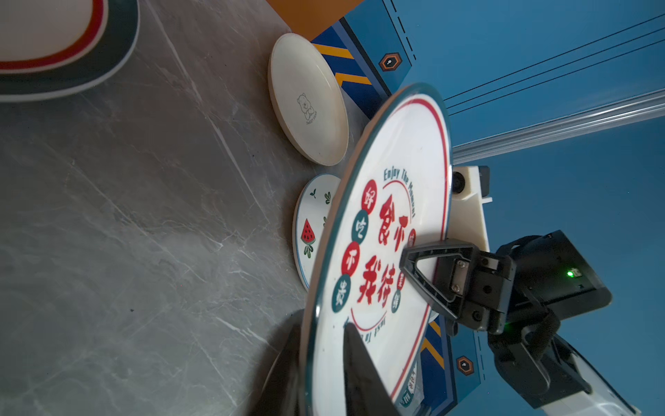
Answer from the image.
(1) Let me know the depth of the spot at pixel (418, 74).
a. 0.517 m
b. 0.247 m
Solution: a.
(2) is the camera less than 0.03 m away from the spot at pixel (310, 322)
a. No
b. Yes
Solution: a.
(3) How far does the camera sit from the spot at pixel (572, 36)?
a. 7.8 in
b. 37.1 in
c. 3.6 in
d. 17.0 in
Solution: d.
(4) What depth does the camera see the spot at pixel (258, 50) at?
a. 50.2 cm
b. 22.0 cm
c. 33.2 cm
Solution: c.
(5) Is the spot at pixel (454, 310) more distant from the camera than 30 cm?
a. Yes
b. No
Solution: b.
